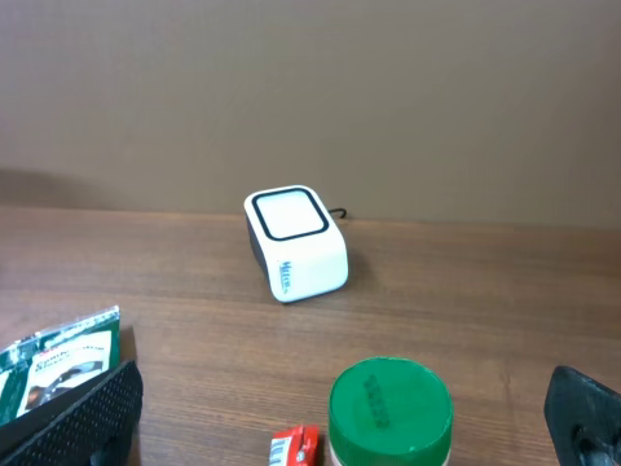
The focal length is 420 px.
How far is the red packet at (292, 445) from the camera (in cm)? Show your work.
True size ≈ 3.2 cm
Edge pixels: (271, 445), (316, 445)
Size in pixels = 316 - 271 = 45 px
Distance = focal length · true size / size in pixels = 420 · 3.2 / 45 = 29.9 cm
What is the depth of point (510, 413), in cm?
31.3
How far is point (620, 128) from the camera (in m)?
0.527
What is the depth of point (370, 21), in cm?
51.6
